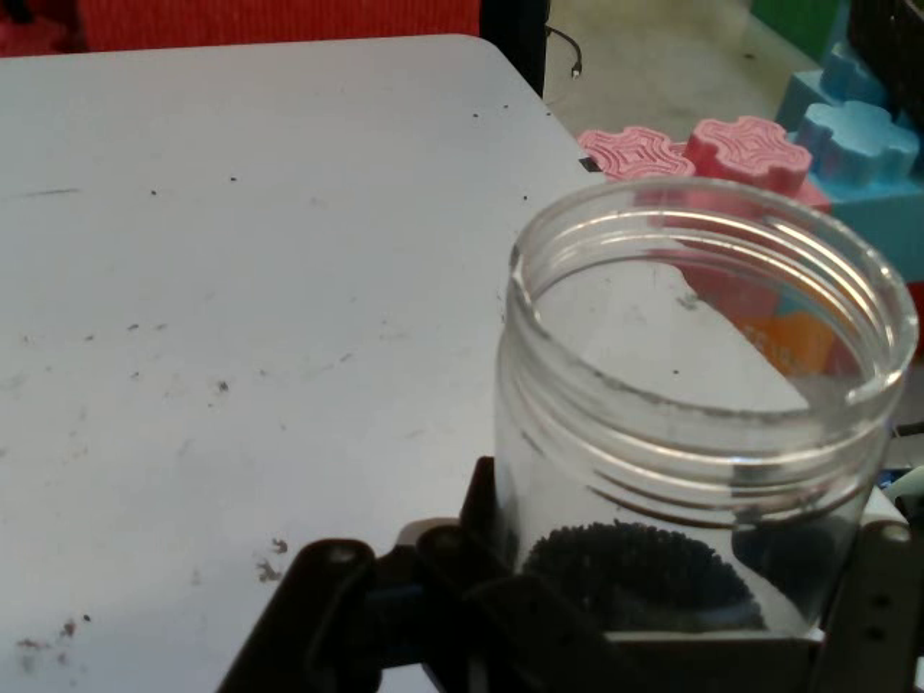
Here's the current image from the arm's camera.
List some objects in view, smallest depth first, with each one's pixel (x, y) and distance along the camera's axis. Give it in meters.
pink toy block: [42, 36]; 0.706 m
pink toy block: [630, 153]; 0.973 m
pink toy block: [757, 152]; 0.992 m
blue toy block: [865, 162]; 1.009 m
blue toy block: [842, 78]; 1.177 m

